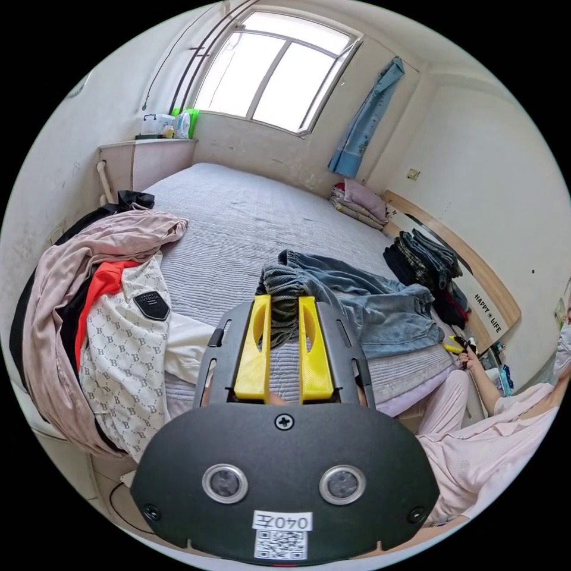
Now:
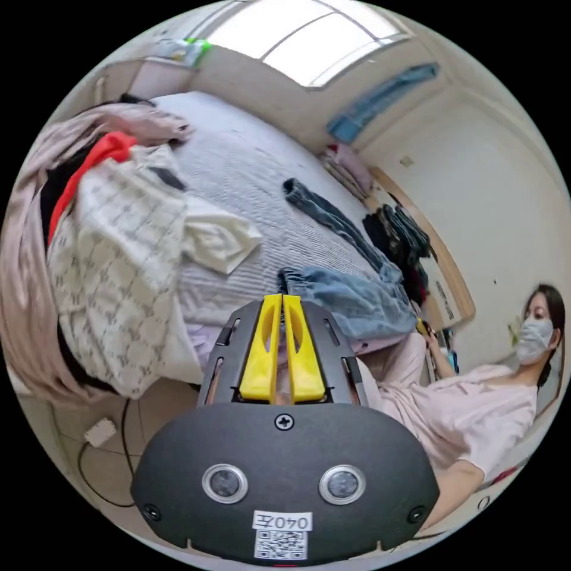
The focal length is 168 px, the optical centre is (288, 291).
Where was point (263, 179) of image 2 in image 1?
[258, 258]
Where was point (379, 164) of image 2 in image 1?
[388, 187]
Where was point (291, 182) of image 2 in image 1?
[285, 255]
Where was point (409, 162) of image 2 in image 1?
[416, 174]
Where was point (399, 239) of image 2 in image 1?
[424, 267]
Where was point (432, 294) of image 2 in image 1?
[473, 311]
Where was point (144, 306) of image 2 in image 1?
[148, 417]
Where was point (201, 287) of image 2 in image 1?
[190, 398]
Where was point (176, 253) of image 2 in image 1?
[162, 381]
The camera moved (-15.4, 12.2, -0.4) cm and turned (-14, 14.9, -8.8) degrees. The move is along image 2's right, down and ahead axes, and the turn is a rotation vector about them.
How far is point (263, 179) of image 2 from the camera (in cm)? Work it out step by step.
Match in image 1: (258, 258)
Lens distortion: too large to triangulate
Depth by eye: about 55.9 cm
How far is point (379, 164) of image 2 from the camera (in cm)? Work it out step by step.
Match in image 1: (388, 187)
Lens distortion: too large to triangulate
Depth by eye: about 205.6 cm
